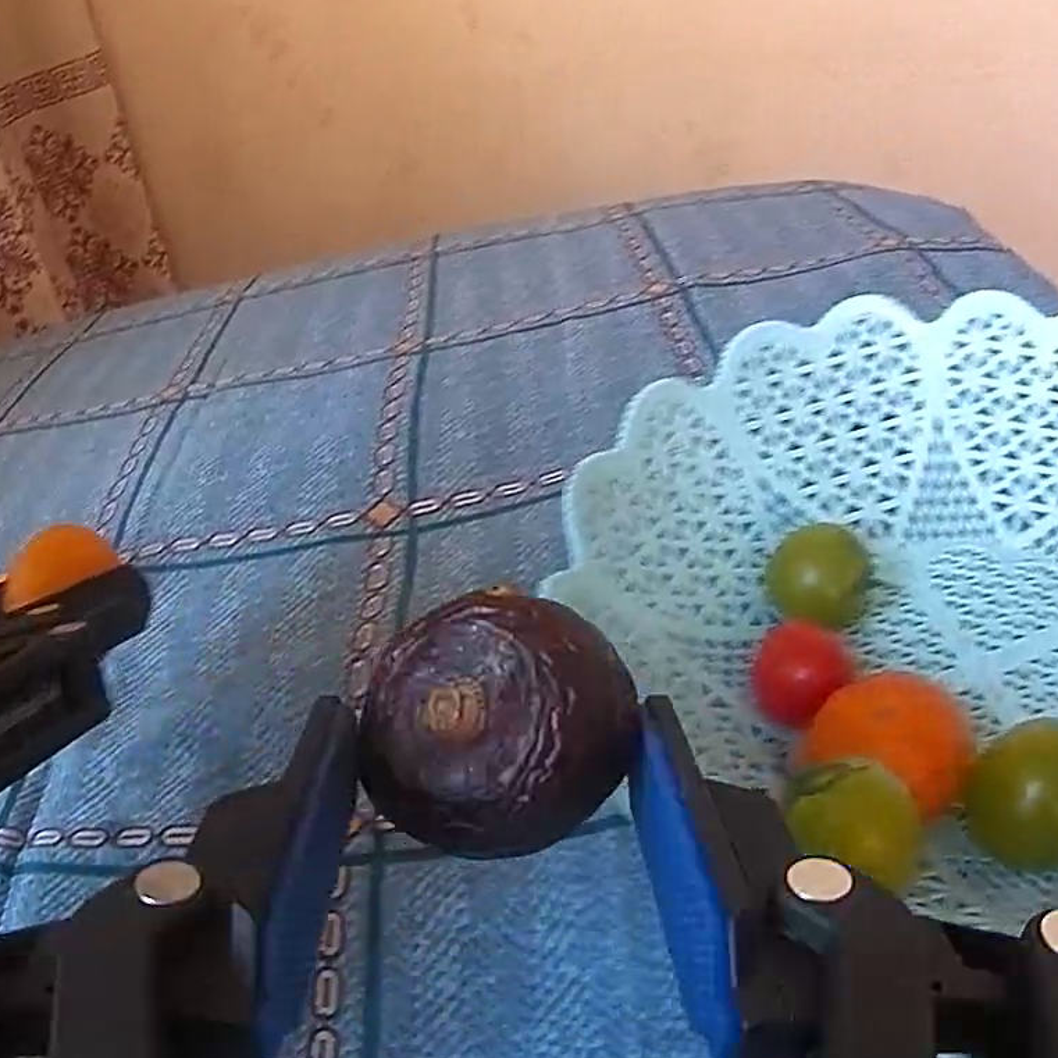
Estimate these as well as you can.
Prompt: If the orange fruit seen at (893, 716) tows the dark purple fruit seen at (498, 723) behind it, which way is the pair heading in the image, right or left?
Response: right

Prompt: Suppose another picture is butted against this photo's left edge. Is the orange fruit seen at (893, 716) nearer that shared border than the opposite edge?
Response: no

